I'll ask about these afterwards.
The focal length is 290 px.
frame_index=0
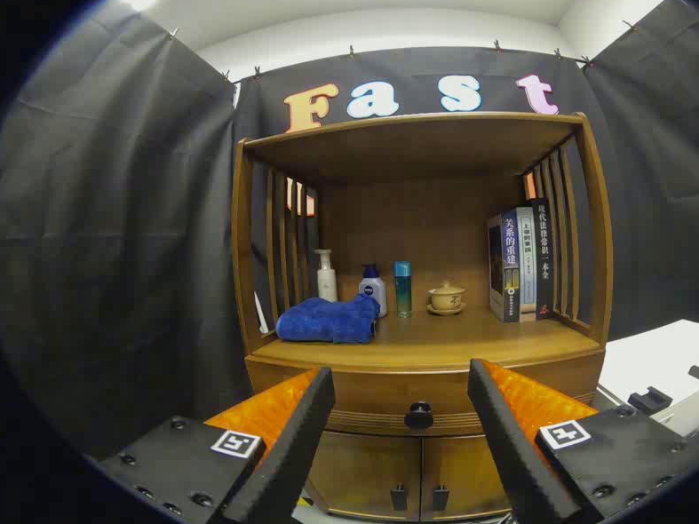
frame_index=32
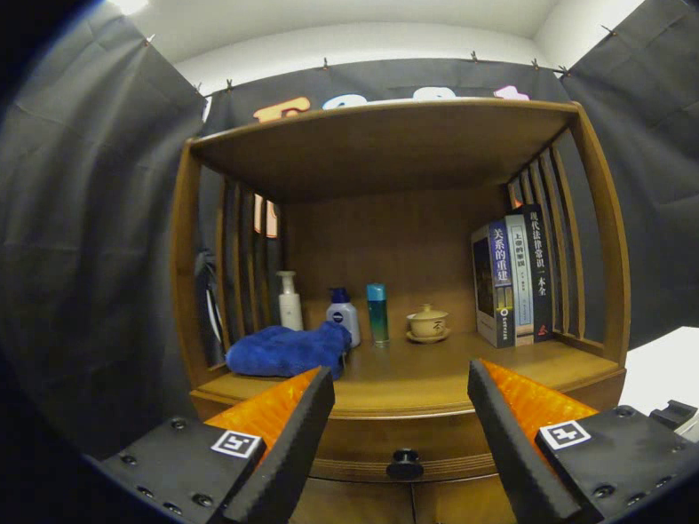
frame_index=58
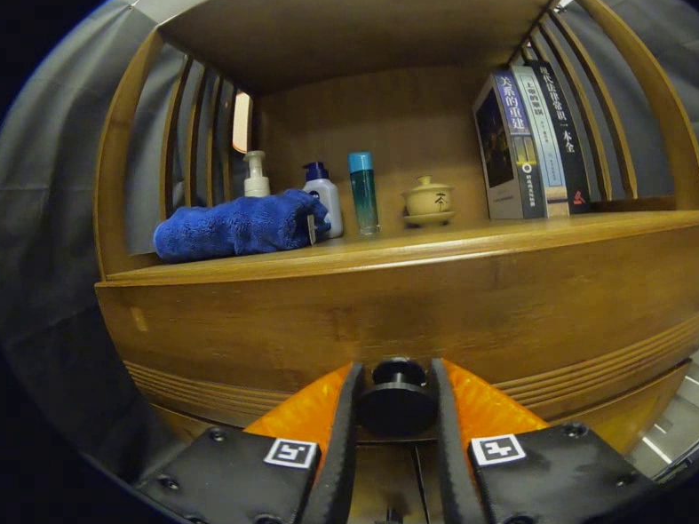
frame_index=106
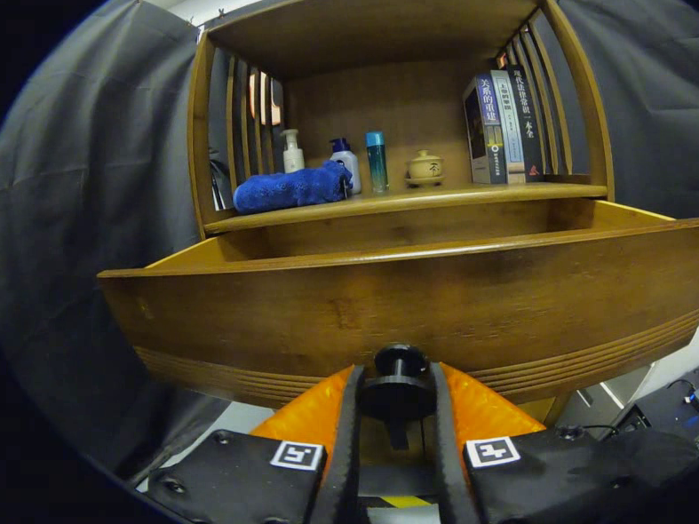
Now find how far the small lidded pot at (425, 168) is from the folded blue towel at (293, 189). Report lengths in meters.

0.297

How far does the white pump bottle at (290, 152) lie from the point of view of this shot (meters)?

0.612

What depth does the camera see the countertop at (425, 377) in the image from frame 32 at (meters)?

0.369

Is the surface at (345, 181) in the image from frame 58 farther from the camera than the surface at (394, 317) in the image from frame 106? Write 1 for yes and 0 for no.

1

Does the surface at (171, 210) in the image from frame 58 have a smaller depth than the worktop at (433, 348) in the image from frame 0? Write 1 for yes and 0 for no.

1

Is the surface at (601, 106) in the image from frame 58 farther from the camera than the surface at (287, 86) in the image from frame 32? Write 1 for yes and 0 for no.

0

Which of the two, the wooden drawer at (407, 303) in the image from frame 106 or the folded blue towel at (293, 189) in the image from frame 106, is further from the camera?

folded blue towel

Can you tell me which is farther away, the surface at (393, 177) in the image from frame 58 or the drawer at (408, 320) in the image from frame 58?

surface at (393, 177) in the image from frame 58

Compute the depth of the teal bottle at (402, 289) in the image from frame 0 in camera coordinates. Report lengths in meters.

0.674

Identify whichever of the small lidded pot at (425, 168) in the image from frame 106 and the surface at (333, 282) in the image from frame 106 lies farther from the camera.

small lidded pot at (425, 168) in the image from frame 106

